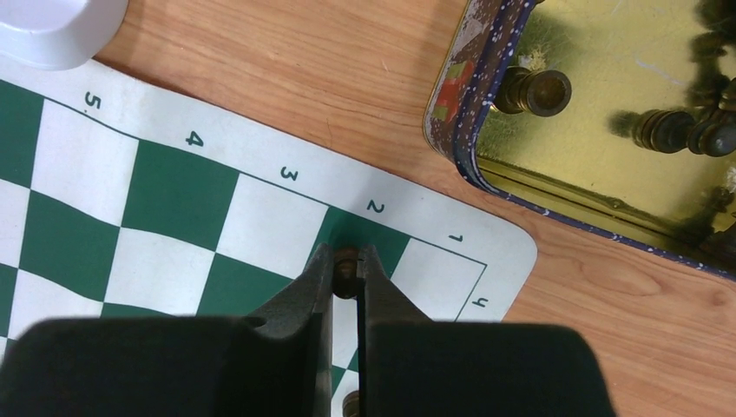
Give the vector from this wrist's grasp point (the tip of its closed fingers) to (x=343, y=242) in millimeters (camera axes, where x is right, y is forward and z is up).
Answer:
(-3, 8, 4)

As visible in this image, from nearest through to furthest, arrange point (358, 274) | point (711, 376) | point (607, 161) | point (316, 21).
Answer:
point (358, 274)
point (316, 21)
point (607, 161)
point (711, 376)

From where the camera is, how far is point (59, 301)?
15.9cm

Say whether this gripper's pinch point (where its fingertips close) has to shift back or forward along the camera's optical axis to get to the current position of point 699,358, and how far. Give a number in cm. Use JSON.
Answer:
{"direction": "forward", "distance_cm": 4.0}

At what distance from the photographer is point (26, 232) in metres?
0.148

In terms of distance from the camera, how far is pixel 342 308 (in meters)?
0.084

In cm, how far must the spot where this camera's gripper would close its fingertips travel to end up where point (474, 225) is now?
5.4

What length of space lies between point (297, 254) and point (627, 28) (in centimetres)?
15.4

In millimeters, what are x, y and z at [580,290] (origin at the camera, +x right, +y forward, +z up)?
(100, 172, -39)

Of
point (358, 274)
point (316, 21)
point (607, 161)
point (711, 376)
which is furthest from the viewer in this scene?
point (711, 376)

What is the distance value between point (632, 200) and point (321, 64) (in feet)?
0.465

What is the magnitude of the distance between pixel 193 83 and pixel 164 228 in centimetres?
5.9

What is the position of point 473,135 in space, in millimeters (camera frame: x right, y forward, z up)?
(27, 92, 17)

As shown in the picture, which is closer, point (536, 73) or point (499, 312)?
point (536, 73)

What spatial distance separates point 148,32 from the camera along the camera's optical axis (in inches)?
5.09

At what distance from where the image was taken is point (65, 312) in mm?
161

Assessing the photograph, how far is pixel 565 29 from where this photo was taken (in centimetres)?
13.6

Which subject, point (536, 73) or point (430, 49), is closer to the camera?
point (536, 73)

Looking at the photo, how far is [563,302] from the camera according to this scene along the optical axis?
0.571 feet

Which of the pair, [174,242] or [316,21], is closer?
[316,21]

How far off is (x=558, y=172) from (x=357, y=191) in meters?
0.083

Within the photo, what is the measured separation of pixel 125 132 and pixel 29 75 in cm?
3.5

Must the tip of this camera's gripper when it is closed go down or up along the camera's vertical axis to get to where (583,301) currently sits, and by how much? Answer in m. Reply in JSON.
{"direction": "down", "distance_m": 0.026}

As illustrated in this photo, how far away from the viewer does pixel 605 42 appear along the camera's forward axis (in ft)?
0.452

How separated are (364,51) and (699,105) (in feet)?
0.439

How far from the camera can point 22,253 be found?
5.95 inches

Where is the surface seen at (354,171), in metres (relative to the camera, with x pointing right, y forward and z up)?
(-0.004, 0.148, 0.014)
